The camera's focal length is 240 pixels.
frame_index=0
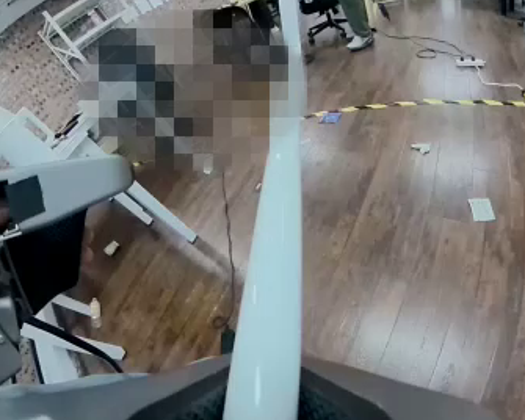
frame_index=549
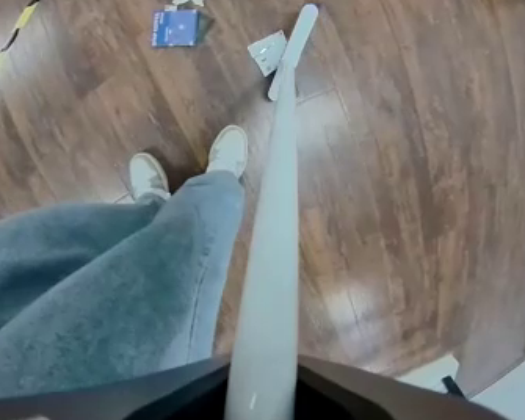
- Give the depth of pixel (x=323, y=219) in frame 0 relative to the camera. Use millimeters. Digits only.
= 1000
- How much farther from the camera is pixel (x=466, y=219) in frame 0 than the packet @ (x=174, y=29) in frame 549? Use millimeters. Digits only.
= 202
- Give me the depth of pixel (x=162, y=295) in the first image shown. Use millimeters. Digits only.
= 1124
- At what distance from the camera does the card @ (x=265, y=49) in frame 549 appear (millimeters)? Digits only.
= 562
